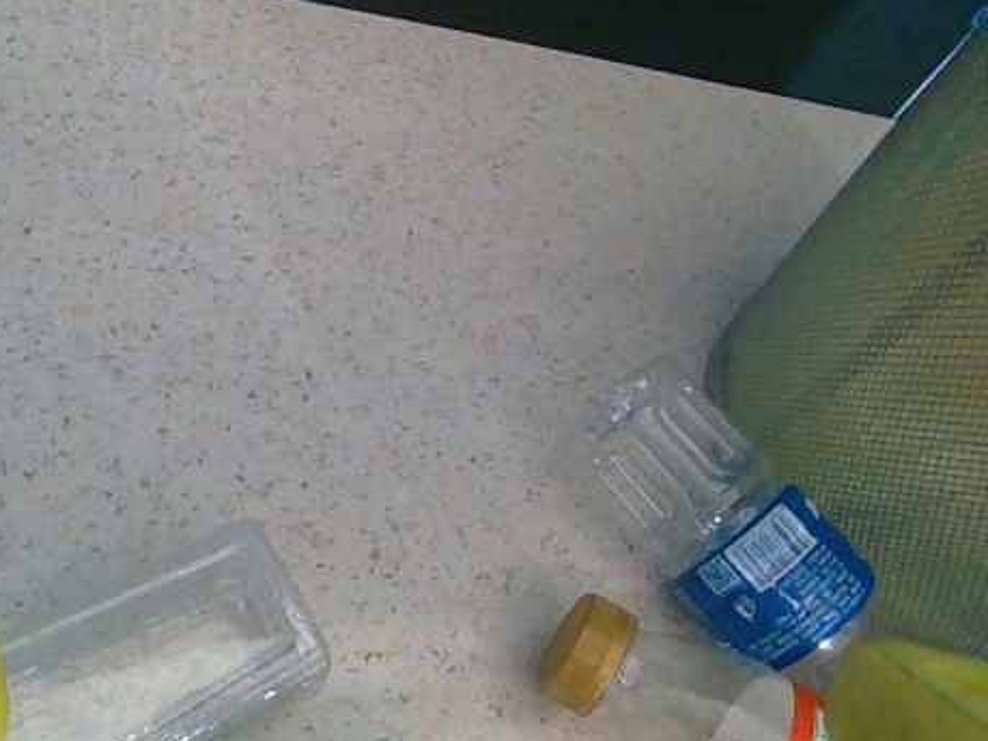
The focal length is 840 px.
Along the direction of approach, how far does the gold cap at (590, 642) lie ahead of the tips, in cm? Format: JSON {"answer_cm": 14.4}
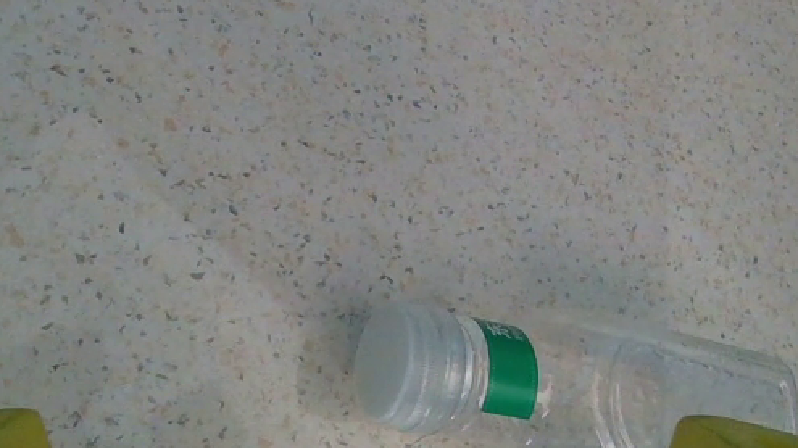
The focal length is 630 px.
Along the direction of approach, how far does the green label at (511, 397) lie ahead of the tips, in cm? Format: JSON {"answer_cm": 8.0}
